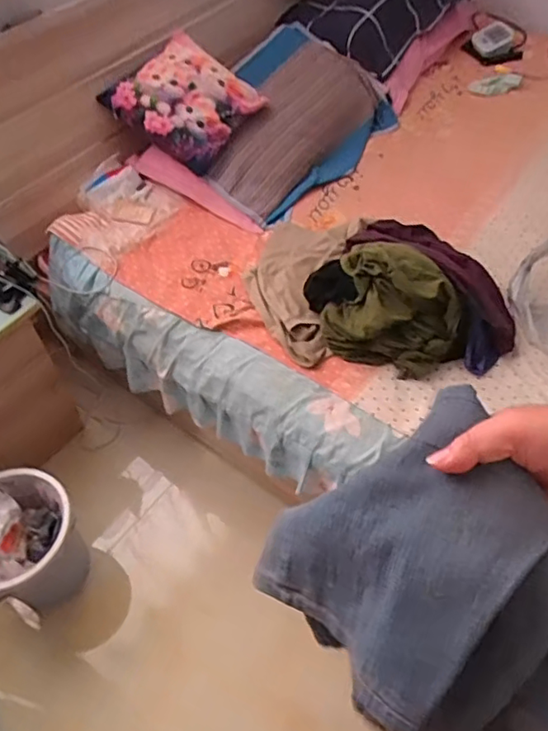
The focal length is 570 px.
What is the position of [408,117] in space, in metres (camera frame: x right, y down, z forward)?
(0.369, -0.677, 1.563)

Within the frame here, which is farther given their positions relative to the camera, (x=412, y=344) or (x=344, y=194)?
(x=344, y=194)

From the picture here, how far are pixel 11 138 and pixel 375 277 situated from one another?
0.925 metres

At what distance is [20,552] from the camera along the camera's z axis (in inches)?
46.93

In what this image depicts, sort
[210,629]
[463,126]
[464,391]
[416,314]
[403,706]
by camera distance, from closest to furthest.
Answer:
[403,706] → [464,391] → [416,314] → [210,629] → [463,126]

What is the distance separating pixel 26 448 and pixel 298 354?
762 mm

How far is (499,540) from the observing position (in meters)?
0.353

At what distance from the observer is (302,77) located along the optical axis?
1462 mm

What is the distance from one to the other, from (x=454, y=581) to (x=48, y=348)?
1203mm

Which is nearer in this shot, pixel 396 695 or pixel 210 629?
pixel 396 695

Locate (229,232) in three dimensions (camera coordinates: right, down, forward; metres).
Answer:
(-0.108, -0.325, 1.395)

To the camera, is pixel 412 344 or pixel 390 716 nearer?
pixel 390 716

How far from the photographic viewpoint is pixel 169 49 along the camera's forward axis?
1364 mm

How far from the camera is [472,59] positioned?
1658 mm

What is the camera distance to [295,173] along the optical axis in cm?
146.4

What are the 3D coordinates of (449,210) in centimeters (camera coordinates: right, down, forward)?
(43.6, -38.5, 142.0)

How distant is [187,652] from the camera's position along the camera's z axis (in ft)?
4.377

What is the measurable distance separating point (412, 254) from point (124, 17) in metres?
0.922

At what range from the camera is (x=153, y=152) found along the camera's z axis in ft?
4.685

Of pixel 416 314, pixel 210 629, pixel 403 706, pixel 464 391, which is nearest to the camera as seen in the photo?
pixel 403 706

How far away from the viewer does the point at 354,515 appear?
422mm

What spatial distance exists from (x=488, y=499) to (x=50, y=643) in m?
1.265

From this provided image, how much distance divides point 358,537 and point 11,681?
4.223 ft
